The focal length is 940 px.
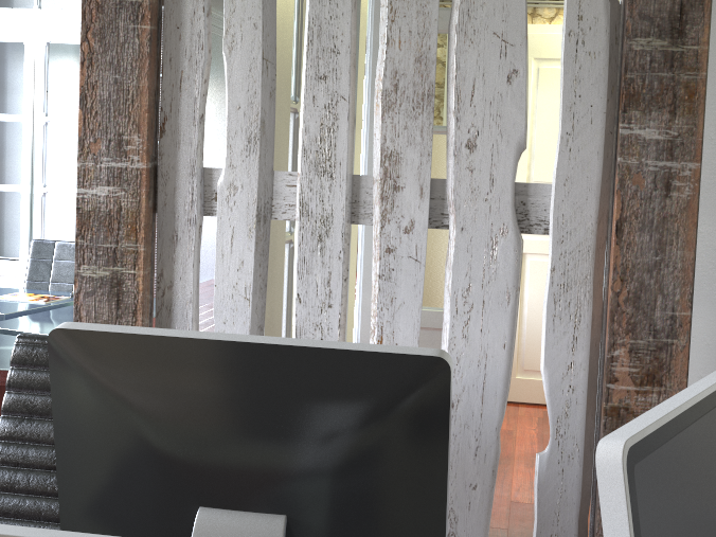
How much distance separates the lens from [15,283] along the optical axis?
19.5ft

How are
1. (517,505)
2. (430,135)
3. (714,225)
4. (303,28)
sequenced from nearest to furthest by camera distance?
1. (714,225)
2. (430,135)
3. (303,28)
4. (517,505)

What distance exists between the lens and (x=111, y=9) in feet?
7.36

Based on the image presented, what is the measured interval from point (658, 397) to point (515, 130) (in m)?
0.68

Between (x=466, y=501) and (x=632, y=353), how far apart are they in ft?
1.75

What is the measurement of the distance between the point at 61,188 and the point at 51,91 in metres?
0.75

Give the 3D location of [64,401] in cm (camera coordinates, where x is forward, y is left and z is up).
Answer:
(116, 35, -16)

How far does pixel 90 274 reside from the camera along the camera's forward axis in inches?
91.4

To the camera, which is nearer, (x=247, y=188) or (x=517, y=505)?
(x=247, y=188)

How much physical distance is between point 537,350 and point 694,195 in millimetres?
3692

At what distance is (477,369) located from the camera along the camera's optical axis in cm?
221

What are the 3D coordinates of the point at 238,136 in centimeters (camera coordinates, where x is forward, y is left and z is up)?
(226, 29, 32)

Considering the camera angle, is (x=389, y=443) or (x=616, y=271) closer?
(x=389, y=443)

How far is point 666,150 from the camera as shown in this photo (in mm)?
2033

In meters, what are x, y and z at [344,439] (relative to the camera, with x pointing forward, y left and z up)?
(1.08, 0.01, -0.19)

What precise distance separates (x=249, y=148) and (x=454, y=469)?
0.91 metres

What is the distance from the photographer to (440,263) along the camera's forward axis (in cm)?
456

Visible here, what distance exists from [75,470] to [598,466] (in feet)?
2.29

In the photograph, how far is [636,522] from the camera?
2.42ft

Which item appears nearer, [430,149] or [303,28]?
[430,149]

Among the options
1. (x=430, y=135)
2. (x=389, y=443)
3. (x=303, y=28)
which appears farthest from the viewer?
(x=303, y=28)

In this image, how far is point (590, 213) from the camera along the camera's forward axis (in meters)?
2.12

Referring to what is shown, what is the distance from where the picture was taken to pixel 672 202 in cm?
204
